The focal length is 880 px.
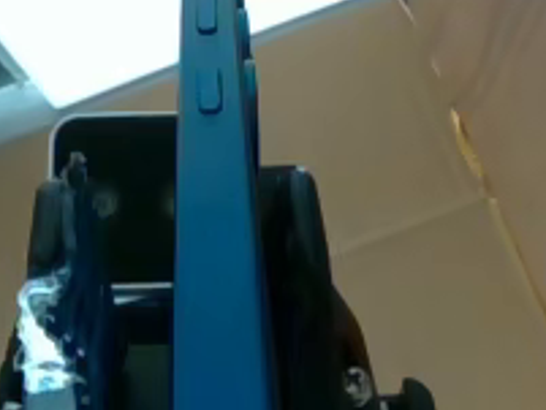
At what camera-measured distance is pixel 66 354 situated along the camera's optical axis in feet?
0.33

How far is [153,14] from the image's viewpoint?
2.400ft

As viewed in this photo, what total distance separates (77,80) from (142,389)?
67.5 centimetres

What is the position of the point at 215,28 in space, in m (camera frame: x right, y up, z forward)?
(-0.008, 0.024, 0.118)

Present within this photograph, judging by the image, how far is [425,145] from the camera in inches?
32.55

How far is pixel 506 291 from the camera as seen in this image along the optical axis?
79.0 cm

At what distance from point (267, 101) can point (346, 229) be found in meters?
0.14

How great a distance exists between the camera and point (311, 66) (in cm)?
84.7

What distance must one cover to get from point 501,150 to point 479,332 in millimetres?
162

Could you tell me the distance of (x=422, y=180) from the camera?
0.82 m

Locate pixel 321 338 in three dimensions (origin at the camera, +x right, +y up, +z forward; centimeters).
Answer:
(0.5, -1.5, 10.1)

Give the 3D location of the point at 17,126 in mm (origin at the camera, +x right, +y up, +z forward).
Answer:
(-236, 72, 797)

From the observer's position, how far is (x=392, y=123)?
2.730 feet

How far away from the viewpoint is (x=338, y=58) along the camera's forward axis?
0.85m

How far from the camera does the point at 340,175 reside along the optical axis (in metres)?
0.82
